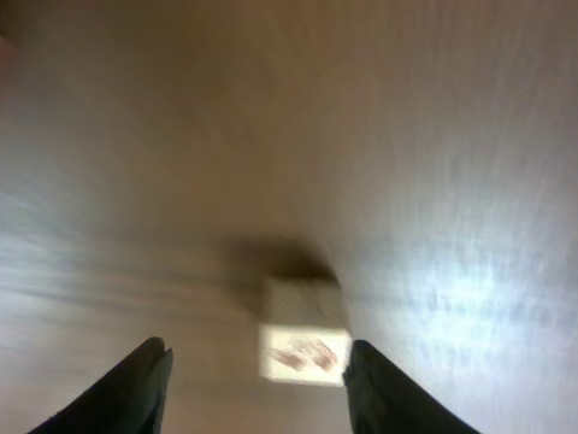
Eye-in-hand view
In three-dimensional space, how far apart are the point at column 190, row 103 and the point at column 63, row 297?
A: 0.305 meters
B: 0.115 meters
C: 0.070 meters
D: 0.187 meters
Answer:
B
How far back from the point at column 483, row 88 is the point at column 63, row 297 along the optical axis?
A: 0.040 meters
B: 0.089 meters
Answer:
A
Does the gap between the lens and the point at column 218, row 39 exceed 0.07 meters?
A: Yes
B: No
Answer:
A
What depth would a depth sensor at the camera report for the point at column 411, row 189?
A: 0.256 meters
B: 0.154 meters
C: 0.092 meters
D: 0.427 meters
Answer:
B
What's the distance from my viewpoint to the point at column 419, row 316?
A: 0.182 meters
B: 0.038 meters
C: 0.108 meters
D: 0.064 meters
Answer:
A
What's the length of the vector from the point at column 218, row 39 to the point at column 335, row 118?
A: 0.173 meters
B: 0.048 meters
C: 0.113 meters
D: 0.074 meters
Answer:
B
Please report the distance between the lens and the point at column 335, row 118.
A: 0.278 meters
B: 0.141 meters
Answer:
B
